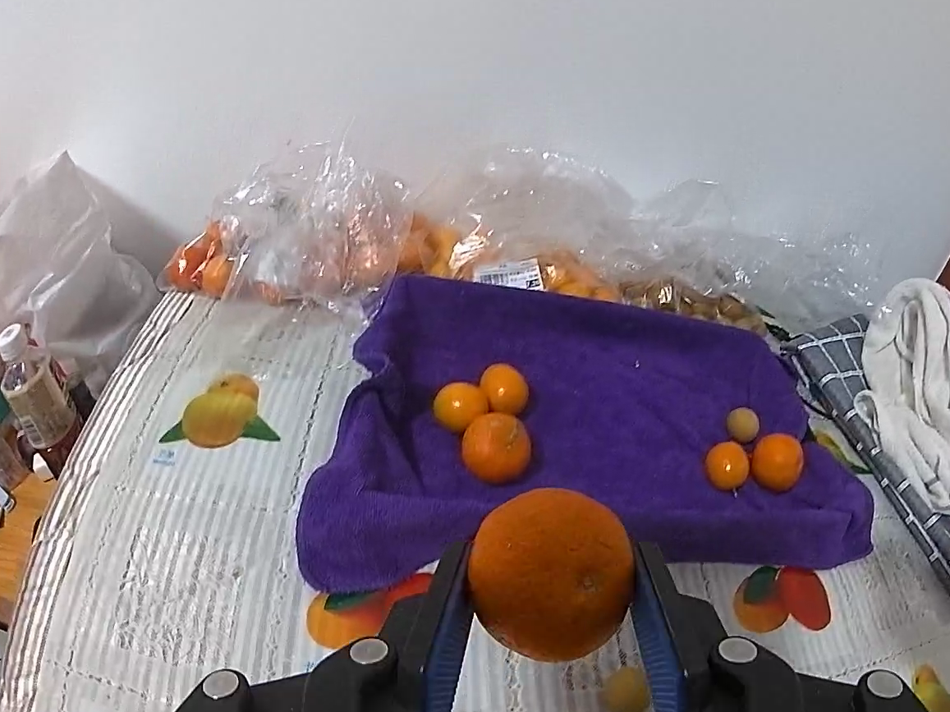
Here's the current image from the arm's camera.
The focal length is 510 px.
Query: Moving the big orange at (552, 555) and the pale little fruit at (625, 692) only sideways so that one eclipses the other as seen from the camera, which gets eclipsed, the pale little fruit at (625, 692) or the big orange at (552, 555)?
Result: the pale little fruit
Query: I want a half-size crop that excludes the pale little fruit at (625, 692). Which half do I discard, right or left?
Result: right
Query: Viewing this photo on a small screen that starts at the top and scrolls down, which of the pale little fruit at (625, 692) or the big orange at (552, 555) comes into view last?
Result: the pale little fruit
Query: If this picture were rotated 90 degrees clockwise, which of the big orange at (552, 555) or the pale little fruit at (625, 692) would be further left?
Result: the pale little fruit
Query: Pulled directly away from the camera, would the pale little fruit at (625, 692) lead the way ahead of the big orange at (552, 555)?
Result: yes
